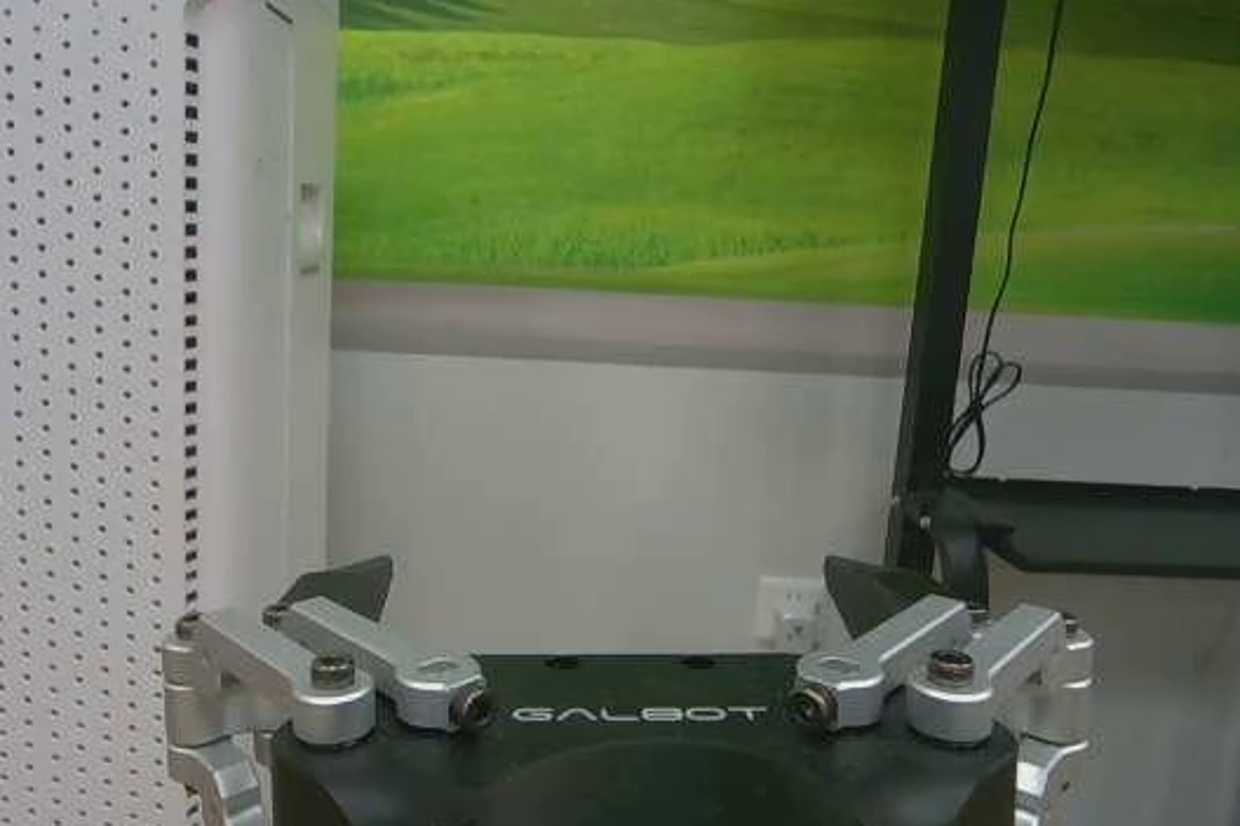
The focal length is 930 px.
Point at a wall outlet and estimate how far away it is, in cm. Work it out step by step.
Position in the image: (790, 601)
Edges: (757, 614), (818, 614)
Size in pixels = 818 - 757 = 61 px
Real size ≈ 7.4 cm
Distance = focal length × real size / size in pixels = 930 × 7.4 / 61 = 112.8 cm
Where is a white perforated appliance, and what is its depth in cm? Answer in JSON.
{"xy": [71, 38], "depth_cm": 53.6}
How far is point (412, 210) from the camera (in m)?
1.072
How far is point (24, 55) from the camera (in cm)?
53.7
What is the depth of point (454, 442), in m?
1.118
